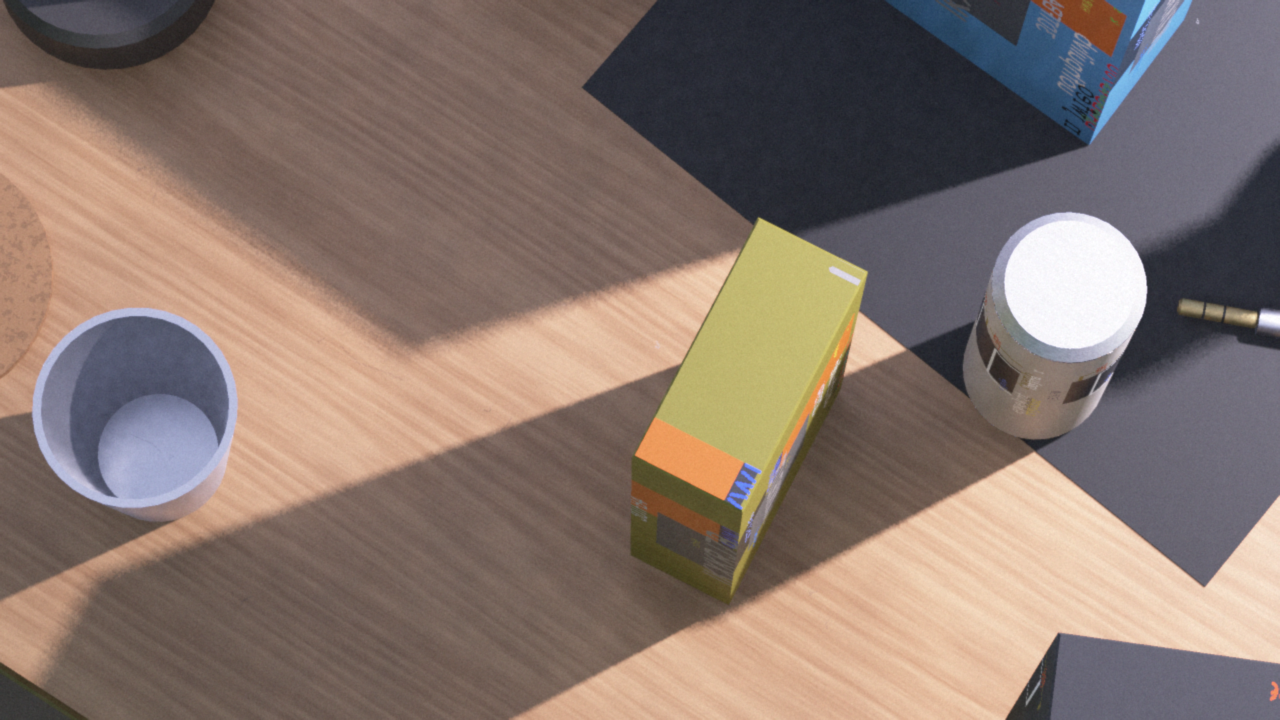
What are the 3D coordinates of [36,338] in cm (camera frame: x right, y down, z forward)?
(-22.5, -0.8, 158.9)

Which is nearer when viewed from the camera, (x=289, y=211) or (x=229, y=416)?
(x=229, y=416)

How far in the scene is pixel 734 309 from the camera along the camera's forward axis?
141.0 cm

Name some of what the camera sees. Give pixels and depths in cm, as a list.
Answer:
- can (1053,324): 145.4 cm
- cup (137,413): 157.9 cm

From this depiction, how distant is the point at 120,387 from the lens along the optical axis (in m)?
1.564

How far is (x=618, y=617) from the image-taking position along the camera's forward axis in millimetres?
1567

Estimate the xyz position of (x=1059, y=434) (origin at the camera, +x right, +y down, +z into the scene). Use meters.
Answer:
(0.155, 0.028, 1.575)

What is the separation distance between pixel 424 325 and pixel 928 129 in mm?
204

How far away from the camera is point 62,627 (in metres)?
1.565

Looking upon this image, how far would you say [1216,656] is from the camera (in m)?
1.361

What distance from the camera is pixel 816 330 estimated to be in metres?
1.408

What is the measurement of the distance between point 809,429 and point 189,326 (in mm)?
223

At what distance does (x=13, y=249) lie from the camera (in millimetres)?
1593

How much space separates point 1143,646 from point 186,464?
395 millimetres

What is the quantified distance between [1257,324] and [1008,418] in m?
0.106

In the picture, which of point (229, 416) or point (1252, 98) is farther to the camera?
point (1252, 98)

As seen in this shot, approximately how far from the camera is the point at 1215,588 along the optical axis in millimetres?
1570
